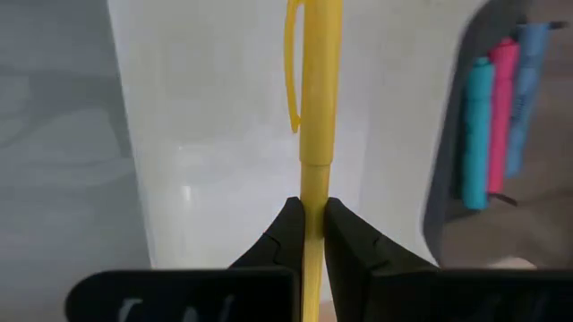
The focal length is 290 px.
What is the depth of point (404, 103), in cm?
20.0
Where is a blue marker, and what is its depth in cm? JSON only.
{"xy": [480, 80], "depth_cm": 19.5}
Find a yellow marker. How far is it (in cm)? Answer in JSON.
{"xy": [315, 76], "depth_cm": 8.3}
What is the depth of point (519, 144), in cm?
23.2
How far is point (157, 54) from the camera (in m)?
0.138
